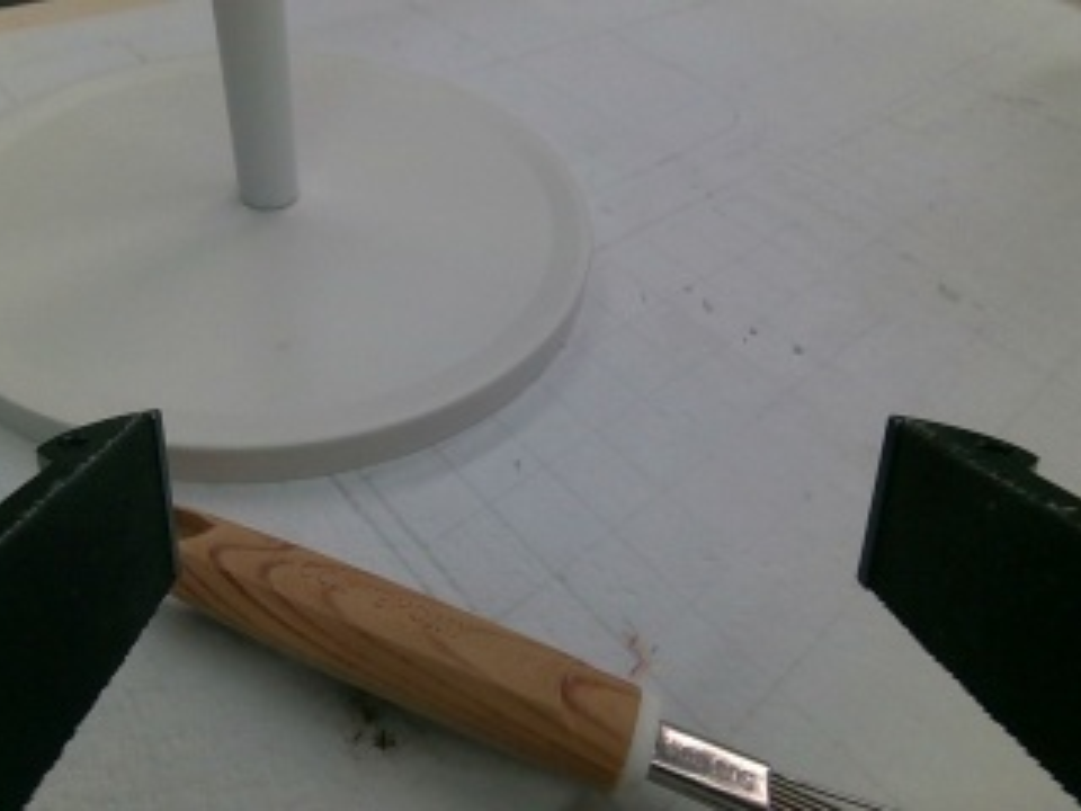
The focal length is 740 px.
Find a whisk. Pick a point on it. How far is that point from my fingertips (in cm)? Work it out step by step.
Where the fingertips would meet: at (508, 454), depth ~ 11.4 cm
Whisk: at (407, 650), depth ~ 13.5 cm
Forward = object depth - fingertip depth = 13.5 - 11.4 = 2.1 cm
Right of the fingertips ~ -1.7 cm
Down from the fingertips ~ 3.7 cm
Straight-line distance = sqrt(forward**2 + right**2 + down**2) = sqrt(2.1**2 + (-1.7)**2 + 3.7**2) = 4.6 cm
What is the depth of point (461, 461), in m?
0.188
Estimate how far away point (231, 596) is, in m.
0.143
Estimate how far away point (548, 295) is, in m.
0.219
